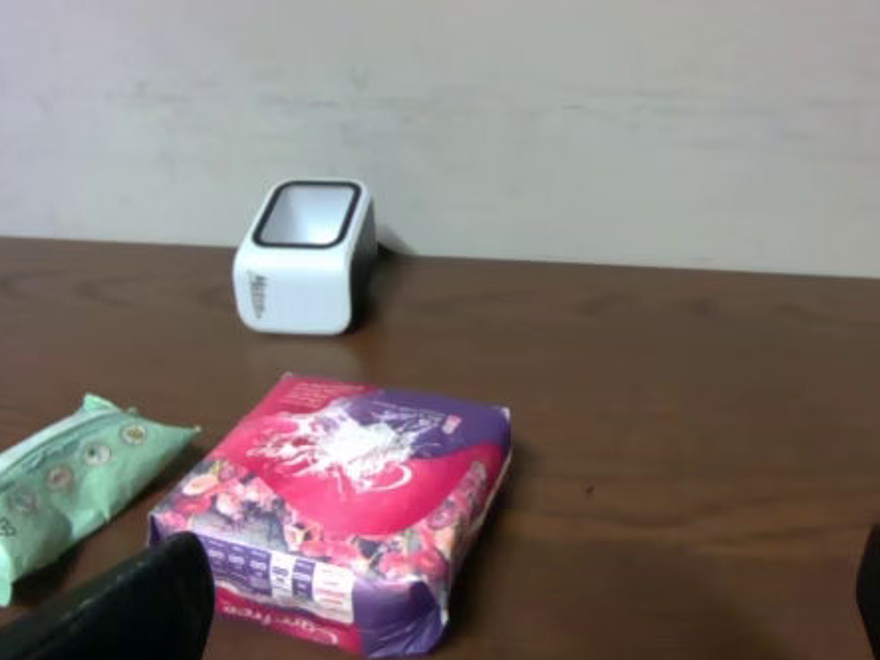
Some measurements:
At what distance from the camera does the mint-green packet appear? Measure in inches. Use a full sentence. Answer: The camera sees the mint-green packet at a depth of 12.1 inches.
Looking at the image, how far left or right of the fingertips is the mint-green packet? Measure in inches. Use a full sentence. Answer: For the fingers to line up with the mint-green packet, the hand should shift 8.9 inches to the left.
